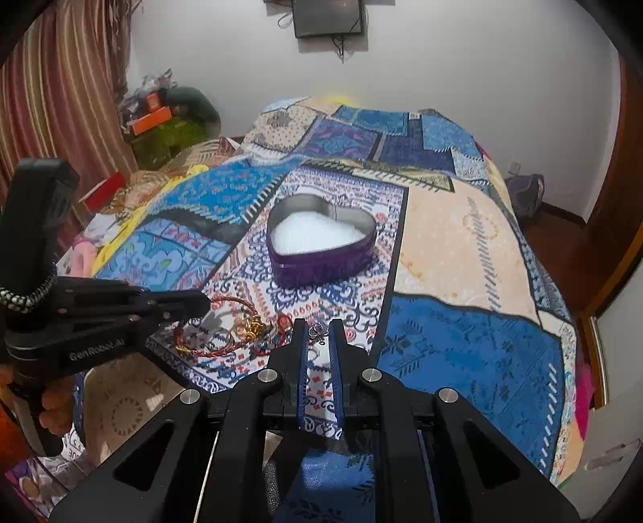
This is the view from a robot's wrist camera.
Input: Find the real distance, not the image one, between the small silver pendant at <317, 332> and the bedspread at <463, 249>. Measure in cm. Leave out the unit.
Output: 18.7
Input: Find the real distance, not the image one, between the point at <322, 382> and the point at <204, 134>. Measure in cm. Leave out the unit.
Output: 197.3
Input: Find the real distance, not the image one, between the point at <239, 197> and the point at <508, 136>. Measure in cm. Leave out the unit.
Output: 162.6
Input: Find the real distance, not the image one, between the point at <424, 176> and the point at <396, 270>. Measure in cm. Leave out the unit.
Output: 22.2
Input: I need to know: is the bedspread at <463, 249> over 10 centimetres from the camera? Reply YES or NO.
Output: YES
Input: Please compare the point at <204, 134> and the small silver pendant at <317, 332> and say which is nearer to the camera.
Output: small silver pendant at <317, 332>
